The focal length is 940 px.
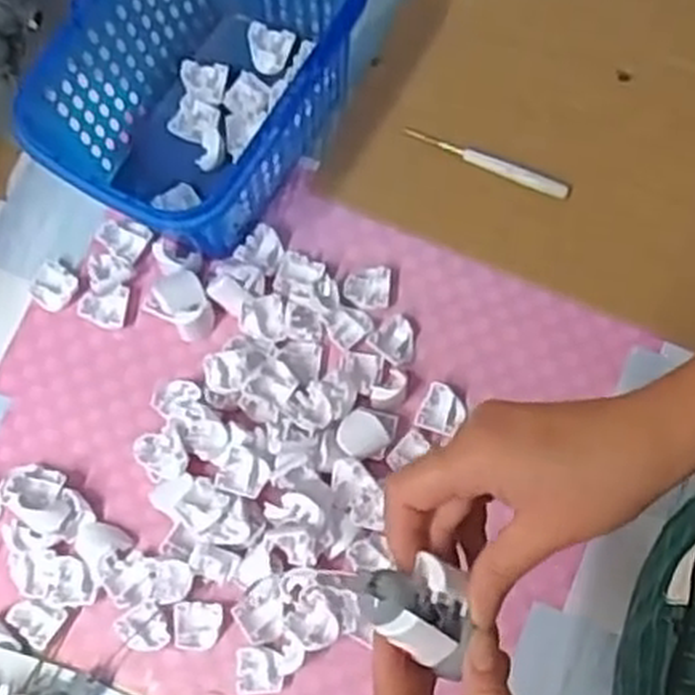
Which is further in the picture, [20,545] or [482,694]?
[20,545]

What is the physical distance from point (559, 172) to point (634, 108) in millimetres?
75

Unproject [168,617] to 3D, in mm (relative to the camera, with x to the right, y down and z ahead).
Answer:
(-117, 178, 613)

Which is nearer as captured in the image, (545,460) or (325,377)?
(545,460)

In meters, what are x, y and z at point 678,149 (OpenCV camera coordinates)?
(0.242, -0.142, 0.690)

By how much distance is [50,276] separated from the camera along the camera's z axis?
0.70 metres

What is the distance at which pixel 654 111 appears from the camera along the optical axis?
2.297ft

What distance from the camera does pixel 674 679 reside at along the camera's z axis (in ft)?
1.39

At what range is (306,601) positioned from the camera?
59.5 centimetres

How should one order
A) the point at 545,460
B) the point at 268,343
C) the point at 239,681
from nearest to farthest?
the point at 545,460 → the point at 239,681 → the point at 268,343

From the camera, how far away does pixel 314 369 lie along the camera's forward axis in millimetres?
662

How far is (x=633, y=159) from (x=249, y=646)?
17.32 inches

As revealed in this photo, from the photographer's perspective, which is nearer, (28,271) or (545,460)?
(545,460)

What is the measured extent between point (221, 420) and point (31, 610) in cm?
17.9

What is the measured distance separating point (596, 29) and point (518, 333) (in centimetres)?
23.8

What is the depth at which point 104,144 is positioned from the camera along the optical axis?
711 millimetres

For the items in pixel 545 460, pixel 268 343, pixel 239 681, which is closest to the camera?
pixel 545 460

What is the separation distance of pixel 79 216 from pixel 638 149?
0.41 m

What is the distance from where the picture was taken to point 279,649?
604 millimetres

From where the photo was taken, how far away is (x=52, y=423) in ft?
2.23

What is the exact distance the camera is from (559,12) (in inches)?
28.18

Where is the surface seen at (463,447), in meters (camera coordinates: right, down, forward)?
(0.048, 0.041, 0.379)

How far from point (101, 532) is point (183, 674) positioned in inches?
4.35
